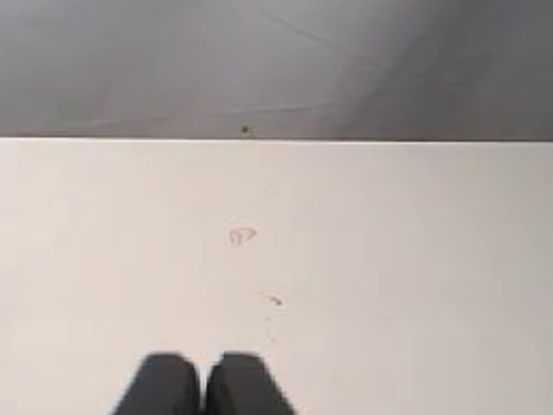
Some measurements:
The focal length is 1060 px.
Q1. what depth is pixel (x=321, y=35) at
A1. 1008 millimetres

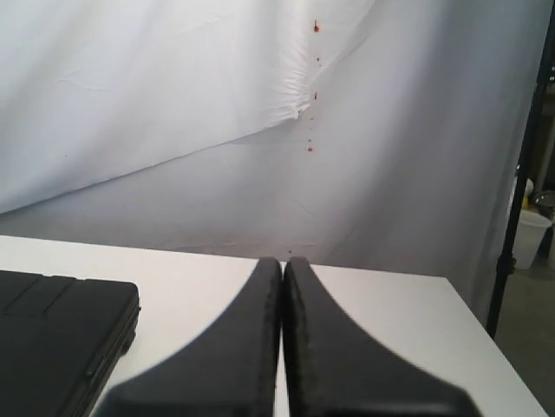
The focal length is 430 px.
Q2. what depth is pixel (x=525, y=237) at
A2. 2821 millimetres

